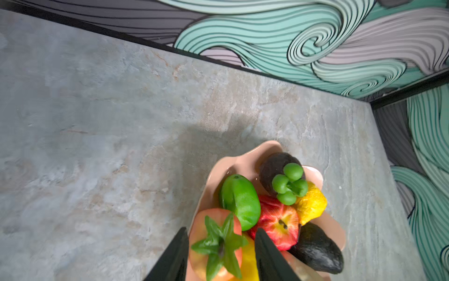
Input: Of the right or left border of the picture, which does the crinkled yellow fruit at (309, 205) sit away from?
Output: left
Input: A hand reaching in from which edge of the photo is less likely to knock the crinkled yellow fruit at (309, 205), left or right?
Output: left
